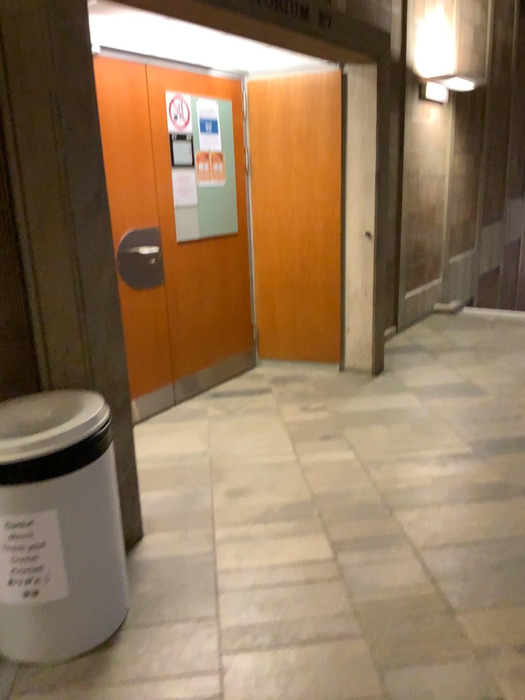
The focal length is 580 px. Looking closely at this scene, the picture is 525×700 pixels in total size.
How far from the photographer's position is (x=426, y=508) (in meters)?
2.56

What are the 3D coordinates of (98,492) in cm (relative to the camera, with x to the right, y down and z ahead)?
(-49, 45, 174)

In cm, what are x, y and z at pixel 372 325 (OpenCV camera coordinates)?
(81, -12, 426)

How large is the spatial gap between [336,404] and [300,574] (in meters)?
1.77

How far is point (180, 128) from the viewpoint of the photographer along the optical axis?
11.8 feet

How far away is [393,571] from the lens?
7.07 ft

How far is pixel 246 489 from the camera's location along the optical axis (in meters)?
2.81

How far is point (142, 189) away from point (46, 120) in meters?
1.52

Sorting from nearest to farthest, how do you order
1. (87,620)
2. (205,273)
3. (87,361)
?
1. (87,620)
2. (87,361)
3. (205,273)

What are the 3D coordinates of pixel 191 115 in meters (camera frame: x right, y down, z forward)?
(-0.44, -1.43, 3.67)

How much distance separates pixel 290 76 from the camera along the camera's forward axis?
3.93 metres

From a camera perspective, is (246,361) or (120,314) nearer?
(120,314)

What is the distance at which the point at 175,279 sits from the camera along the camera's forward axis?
371 cm

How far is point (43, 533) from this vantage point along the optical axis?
1.65 meters

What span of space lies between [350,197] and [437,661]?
2.92 meters

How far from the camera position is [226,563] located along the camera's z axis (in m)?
2.24

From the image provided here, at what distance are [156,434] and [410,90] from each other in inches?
139

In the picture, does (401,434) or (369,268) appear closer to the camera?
(401,434)

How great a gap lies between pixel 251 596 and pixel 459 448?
1556 millimetres

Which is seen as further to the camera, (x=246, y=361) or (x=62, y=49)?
(x=246, y=361)

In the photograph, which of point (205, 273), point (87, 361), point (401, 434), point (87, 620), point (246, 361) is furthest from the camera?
point (246, 361)

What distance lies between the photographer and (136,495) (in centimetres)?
237

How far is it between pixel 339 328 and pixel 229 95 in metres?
1.77
